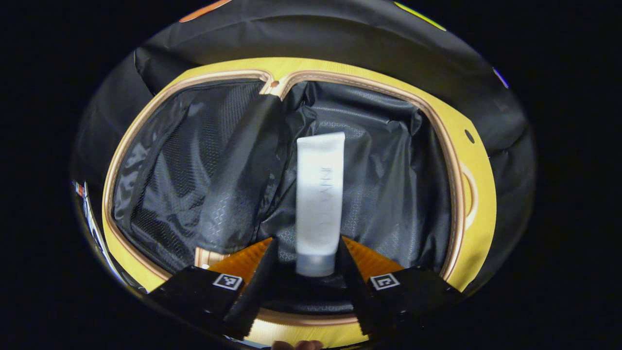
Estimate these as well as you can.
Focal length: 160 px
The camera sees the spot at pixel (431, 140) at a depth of 159 millimeters.
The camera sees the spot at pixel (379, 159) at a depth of 190 millimeters.
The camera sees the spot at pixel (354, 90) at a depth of 171 millimeters.
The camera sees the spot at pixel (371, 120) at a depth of 209 millimeters.
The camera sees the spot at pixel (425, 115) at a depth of 163 millimeters.
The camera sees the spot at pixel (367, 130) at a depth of 201 millimeters.
